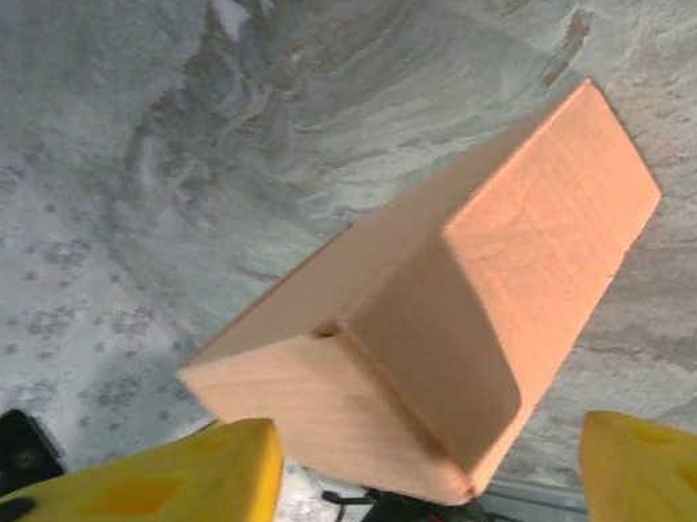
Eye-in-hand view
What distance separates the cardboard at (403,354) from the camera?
8.8 cm
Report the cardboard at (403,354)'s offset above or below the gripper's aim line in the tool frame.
1.7 cm up
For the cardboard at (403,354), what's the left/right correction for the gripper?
0.5 cm to the left
